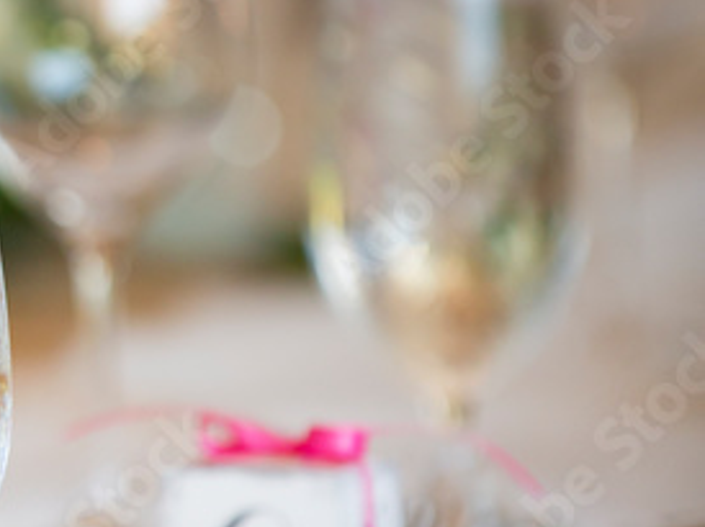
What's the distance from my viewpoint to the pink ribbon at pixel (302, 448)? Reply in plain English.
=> Depth: 1.33 m.
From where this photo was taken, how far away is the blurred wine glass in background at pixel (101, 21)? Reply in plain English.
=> The depth is 1.54 m.
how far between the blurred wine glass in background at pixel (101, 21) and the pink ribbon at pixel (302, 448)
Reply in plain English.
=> Roughly 0.24 m.
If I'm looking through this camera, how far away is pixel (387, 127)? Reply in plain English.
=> About 1.47 m.
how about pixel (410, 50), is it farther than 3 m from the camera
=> No
